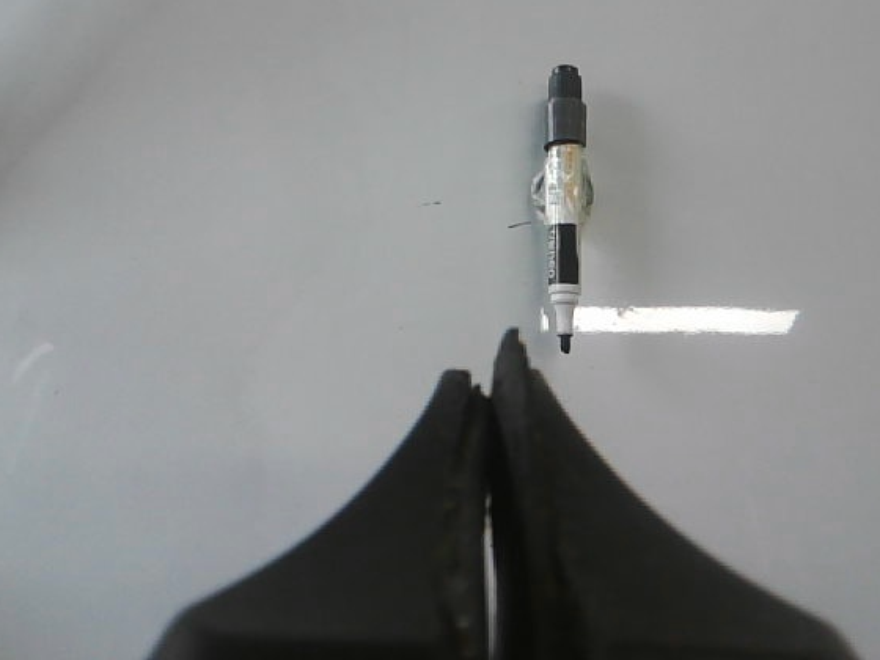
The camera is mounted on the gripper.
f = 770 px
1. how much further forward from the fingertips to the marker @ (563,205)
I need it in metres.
0.237 m
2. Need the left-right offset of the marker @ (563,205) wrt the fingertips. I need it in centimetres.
3.5 cm to the right
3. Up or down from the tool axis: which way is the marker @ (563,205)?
down
